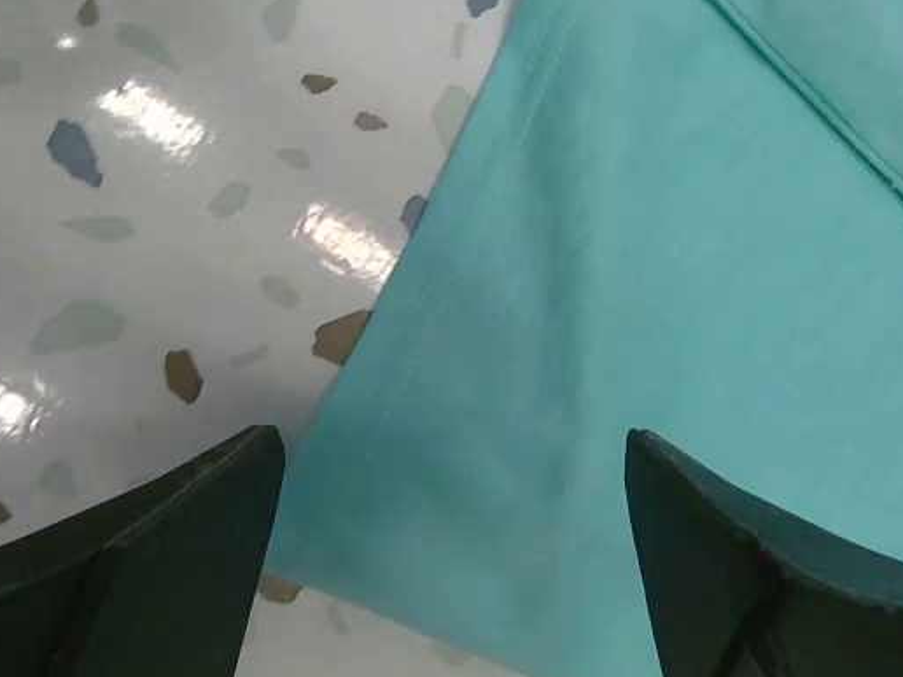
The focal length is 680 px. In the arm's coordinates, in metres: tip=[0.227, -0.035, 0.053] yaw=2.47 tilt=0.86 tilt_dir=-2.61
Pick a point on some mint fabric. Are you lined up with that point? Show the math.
Mint fabric: pixel (728, 223)
Where the gripper would land if lowered straight down: (391, 409)
Gap right in the image ≈ 0.122 m
Gap up in the image ≈ 0.057 m
Image right, in the arm's axes = (cos(yaw), sin(yaw)) = (cos(2.47), sin(2.47)) = (-0.783, 0.622)
Image up, in the arm's axes = (-sin(yaw), cos(yaw)) = (-0.622, -0.783)
Move = gap right · image right + gap up · image up = 0.122 · (-0.783, 0.622) + 0.057 · (-0.622, -0.783) = (-0.131, 0.031) m
Target = tip + move = (0.227, -0.035) + (-0.131, 0.031) = (0.096, -0.004) m
Length of the move = √((-0.131)² + 0.031²) = 0.135 m
Lined up (within 0.02 m)? 0.135 ≥ 0.02, so no
